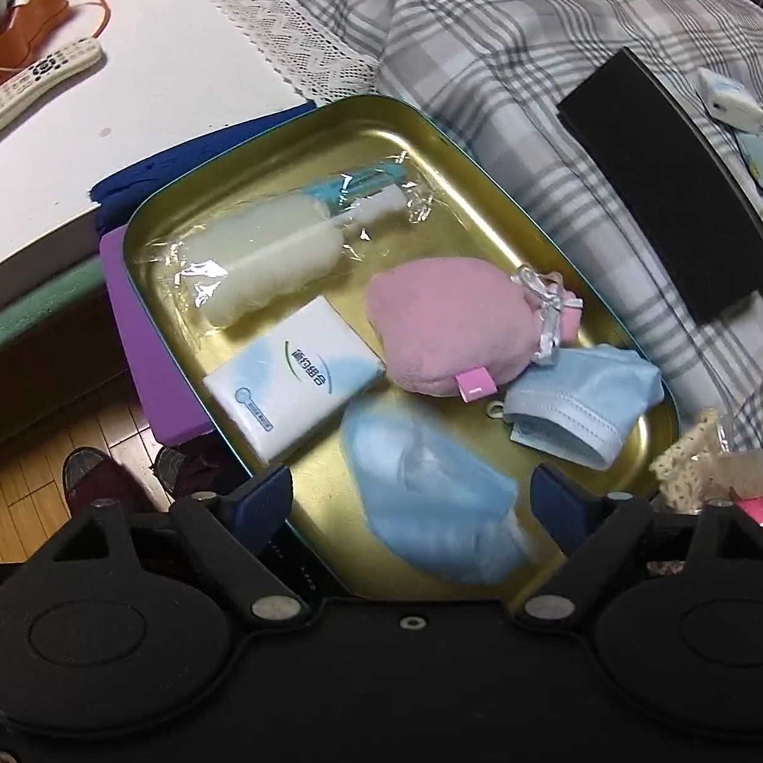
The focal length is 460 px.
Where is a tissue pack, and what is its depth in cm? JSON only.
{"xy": [293, 381], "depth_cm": 20.0}
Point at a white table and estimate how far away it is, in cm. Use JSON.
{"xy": [132, 40], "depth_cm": 29.3}
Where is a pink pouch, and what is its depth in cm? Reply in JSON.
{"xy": [442, 332], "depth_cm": 19.9}
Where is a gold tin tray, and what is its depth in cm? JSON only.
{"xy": [397, 109], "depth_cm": 26.8}
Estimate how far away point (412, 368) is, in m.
0.19
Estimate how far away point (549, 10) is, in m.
0.27
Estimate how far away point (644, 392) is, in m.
0.19
